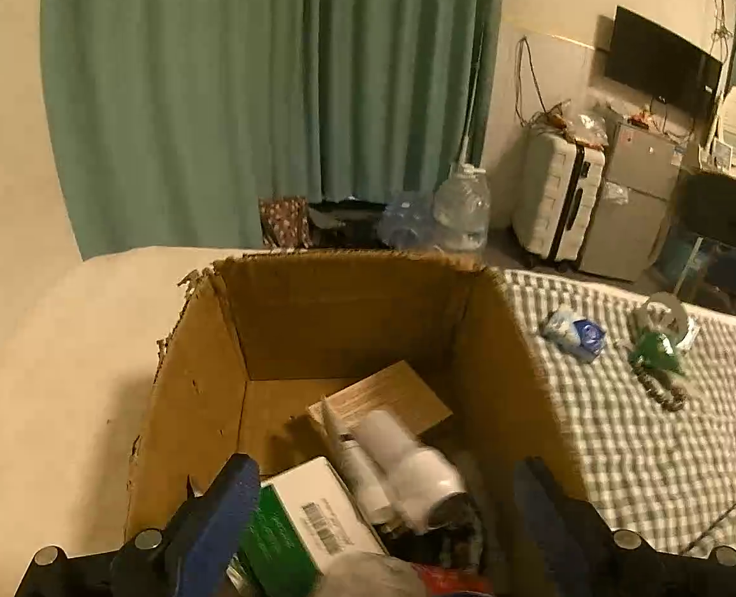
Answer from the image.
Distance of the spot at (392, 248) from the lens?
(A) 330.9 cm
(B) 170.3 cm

B

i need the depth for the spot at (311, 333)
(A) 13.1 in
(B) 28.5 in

A

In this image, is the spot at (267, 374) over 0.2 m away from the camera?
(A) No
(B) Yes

B

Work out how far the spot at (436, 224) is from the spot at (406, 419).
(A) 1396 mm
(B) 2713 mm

A

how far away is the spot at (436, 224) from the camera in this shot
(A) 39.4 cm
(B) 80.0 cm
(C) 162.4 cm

C

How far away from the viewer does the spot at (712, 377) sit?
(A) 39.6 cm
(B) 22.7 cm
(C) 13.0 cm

A

